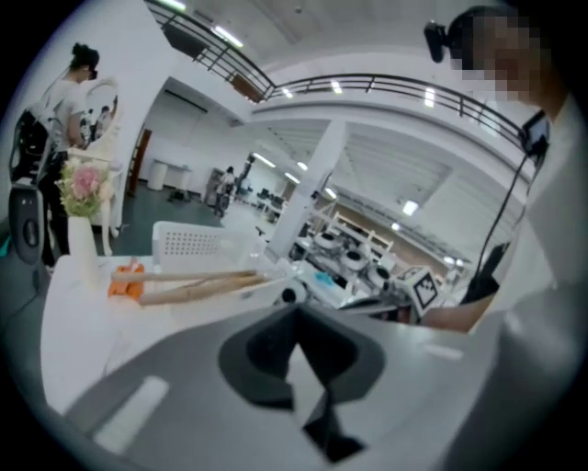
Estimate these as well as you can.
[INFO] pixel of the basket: (x=189, y=243)
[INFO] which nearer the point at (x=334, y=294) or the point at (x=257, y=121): The point at (x=334, y=294)
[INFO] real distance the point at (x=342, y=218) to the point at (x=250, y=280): 6.72 m
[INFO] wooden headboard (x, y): No wooden headboard in view
